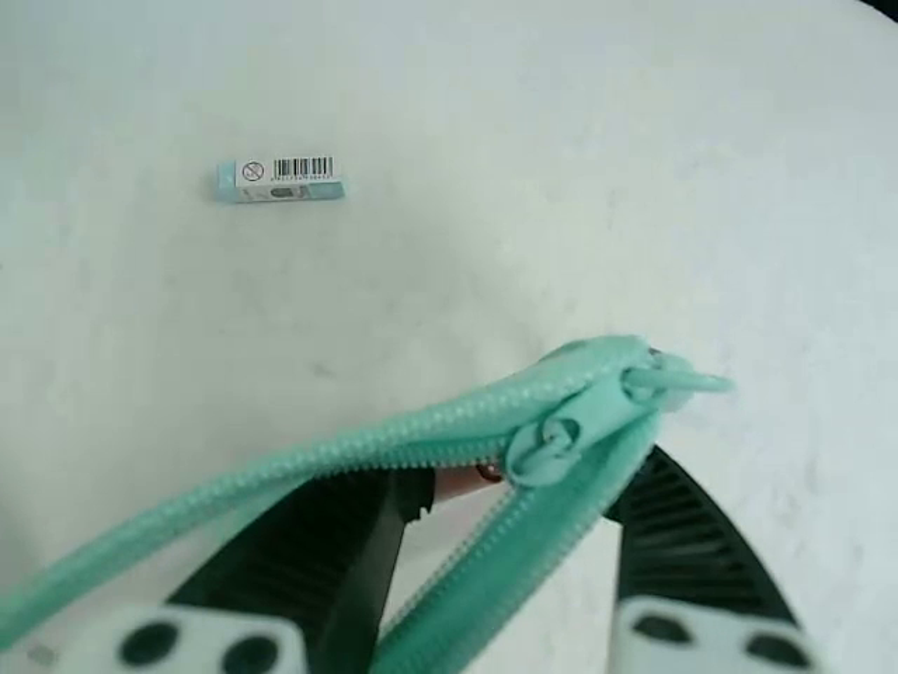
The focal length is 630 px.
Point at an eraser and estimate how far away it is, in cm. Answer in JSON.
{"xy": [278, 181], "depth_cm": 29.0}
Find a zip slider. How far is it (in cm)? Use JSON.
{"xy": [540, 443], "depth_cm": 10.3}
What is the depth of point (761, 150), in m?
0.303
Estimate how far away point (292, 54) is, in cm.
29.6
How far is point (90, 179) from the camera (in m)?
0.287
